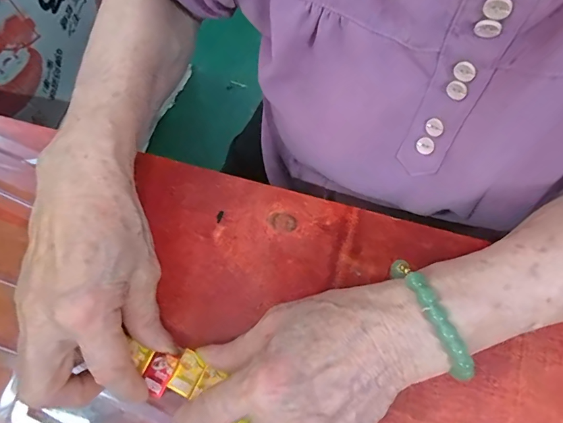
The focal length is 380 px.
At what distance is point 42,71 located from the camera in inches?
24.73

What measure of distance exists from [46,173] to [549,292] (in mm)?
278

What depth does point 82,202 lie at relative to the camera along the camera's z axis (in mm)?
201

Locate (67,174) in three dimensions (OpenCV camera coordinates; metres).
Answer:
(-0.116, -0.020, 0.207)

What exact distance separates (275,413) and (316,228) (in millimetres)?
129

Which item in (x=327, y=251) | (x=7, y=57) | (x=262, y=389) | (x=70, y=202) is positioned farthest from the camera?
(x=7, y=57)

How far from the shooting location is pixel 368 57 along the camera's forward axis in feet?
0.810

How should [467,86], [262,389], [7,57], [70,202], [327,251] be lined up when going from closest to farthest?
[262,389], [70,202], [467,86], [327,251], [7,57]

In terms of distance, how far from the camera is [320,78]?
0.266 m

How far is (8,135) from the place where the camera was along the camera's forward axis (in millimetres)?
299

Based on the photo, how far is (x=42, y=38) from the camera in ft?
1.985

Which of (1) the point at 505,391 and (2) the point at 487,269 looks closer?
(2) the point at 487,269

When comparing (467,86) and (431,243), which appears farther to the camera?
(431,243)

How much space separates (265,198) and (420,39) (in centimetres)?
14.3

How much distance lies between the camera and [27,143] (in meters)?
0.300

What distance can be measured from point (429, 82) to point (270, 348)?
18.9cm

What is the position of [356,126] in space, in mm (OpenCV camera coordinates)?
(56, -64, 283)

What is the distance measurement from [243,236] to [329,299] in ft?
0.304

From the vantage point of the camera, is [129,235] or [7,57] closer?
[129,235]

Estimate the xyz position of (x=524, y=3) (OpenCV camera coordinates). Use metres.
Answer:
(0.114, -0.097, 0.178)

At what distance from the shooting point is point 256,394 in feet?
0.595

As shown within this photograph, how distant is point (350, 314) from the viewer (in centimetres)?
19.5

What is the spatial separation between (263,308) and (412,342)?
0.103 metres
